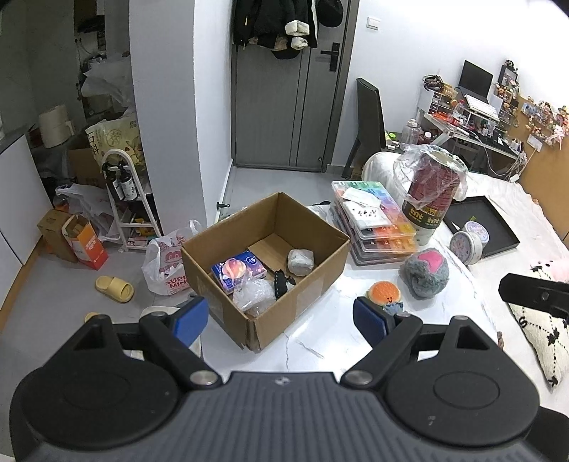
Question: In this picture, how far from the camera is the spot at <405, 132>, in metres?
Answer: Close to 1.524 m.

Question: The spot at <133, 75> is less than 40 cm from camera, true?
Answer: No.

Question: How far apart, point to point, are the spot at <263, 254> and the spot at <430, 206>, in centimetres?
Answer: They're about 34.5 cm apart.

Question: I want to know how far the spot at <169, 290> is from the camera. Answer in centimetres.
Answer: Its depth is about 111.0 cm.

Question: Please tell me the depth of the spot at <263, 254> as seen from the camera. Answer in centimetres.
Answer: About 46.7 cm.

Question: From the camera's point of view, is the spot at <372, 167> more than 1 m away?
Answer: Yes.

